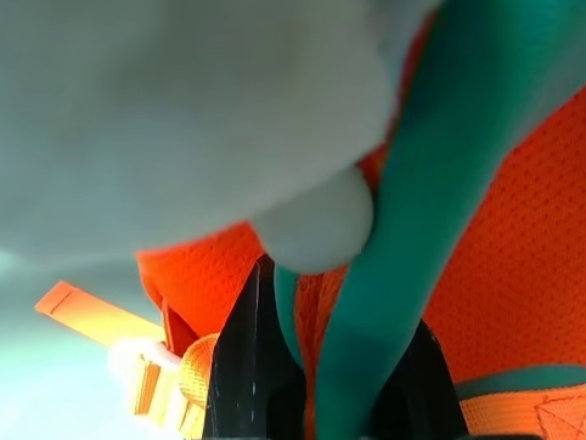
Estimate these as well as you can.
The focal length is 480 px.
Find the distance between the point at (x=407, y=214) and the point at (x=20, y=327). [mm] Answer in JSON.
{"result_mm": 314}
which of the point at (x=407, y=214) and the point at (x=450, y=286) does the camera see from farther away
Answer in JSON.
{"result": "point at (x=450, y=286)"}
Is the point at (x=134, y=306) or is the point at (x=316, y=219) the farther one from the camera? Answer in JSON.
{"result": "point at (x=134, y=306)"}
Please determine how far apart the point at (x=384, y=353) and the point at (x=450, y=286) are. [mm] Answer in JSON.
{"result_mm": 44}
Checking: how far is the point at (x=384, y=353) from my camera right now in mm? Answer in JSON.
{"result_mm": 82}
With the point at (x=313, y=337) as zero, what's the depth of the point at (x=20, y=327) in mm? Answer in JSON.
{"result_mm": 222}
